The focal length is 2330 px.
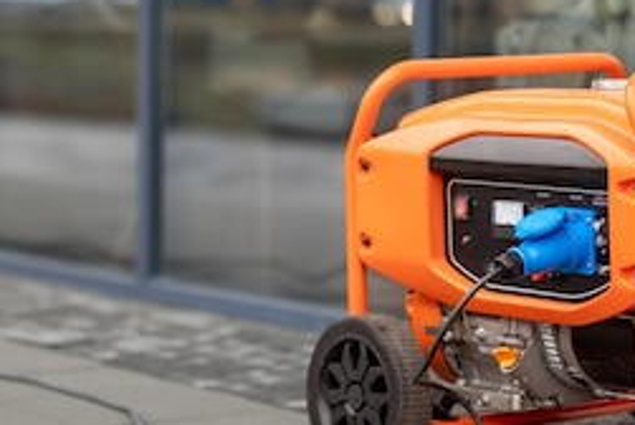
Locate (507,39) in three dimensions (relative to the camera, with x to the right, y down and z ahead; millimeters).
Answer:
(696, -636, 8555)

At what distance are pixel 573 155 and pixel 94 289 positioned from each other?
4.40m

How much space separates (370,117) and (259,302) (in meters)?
2.74

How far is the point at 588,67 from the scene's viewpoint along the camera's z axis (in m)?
5.93

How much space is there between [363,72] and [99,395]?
10.3 ft

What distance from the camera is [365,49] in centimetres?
987

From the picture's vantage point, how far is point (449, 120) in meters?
5.74

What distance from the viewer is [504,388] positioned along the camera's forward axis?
18.8 ft

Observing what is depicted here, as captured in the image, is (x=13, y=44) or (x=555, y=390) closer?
(x=555, y=390)

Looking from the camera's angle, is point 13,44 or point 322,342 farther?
point 13,44

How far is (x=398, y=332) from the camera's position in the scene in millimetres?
5724

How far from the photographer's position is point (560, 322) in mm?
5364

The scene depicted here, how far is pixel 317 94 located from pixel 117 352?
2486 mm

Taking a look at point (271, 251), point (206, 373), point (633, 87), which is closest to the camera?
point (633, 87)

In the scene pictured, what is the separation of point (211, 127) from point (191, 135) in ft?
0.50

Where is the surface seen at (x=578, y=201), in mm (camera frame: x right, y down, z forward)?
(601, -26, 5387)

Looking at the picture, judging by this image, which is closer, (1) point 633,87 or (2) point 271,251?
(1) point 633,87

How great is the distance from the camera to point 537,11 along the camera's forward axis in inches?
364

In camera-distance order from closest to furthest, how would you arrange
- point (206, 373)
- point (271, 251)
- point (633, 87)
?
1. point (633, 87)
2. point (206, 373)
3. point (271, 251)

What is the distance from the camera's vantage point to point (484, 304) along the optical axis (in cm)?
558

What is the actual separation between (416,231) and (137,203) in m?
3.80

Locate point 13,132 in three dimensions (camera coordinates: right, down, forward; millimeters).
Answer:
(-1377, -361, 10528)

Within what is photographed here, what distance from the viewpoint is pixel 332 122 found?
9952 mm
